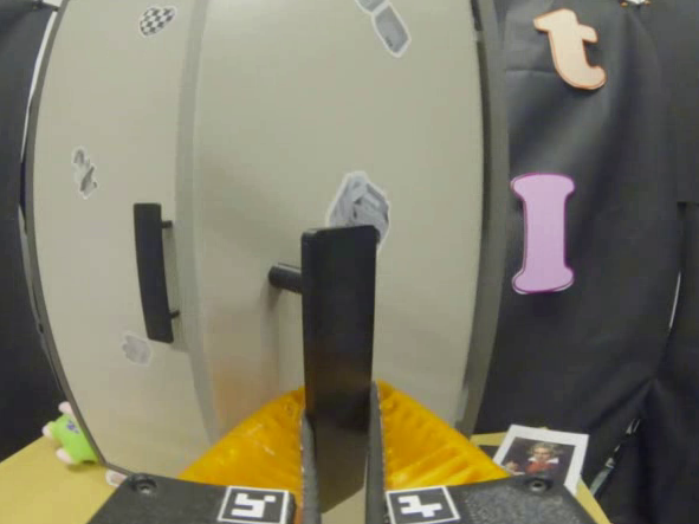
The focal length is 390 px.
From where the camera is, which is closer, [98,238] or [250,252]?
[250,252]

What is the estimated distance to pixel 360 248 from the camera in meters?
0.130

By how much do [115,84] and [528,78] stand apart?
905 mm

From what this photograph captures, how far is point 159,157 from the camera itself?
325 millimetres

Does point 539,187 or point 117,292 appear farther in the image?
point 539,187

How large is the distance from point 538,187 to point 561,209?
8.6 cm

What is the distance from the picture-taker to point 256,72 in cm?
14.0

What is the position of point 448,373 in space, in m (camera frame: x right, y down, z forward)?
(0.089, 0.113, 0.319)

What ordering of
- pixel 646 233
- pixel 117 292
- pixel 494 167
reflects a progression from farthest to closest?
pixel 646 233 > pixel 117 292 > pixel 494 167

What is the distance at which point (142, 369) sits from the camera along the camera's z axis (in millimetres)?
389

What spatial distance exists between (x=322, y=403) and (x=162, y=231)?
0.279m

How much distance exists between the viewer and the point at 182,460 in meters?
0.435

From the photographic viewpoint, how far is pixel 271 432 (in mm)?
114

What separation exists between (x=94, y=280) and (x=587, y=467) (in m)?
1.577

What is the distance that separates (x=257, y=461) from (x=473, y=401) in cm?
31.5

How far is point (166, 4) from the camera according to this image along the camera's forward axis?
0.289 m

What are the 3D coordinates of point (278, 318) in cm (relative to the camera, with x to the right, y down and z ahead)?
(-3.2, 2.9, 16.7)

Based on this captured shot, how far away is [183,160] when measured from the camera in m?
0.128

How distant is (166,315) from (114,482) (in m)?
0.562

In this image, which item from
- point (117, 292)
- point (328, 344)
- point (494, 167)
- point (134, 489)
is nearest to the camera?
point (134, 489)

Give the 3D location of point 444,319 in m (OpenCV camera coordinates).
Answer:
(0.075, 0.053, 0.293)

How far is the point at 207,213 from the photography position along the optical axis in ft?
0.454
